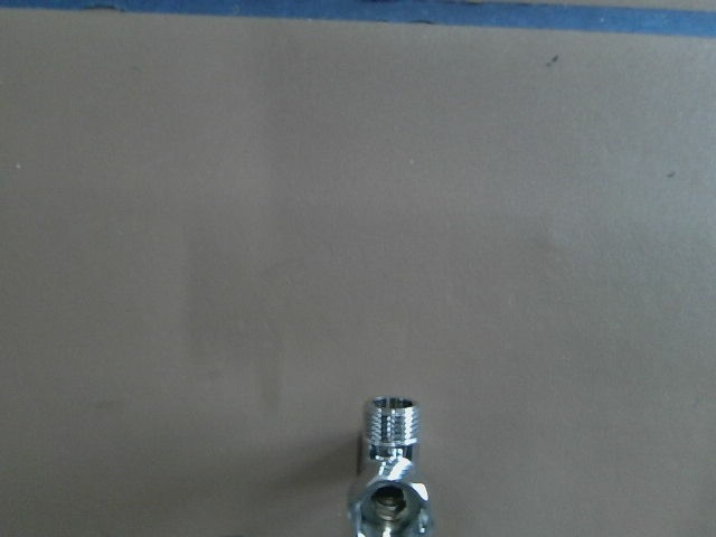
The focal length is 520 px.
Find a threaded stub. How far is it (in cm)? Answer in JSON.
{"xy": [392, 416], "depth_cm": 17.7}
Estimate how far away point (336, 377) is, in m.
0.211
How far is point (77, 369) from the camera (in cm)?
21.7
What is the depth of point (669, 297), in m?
0.202
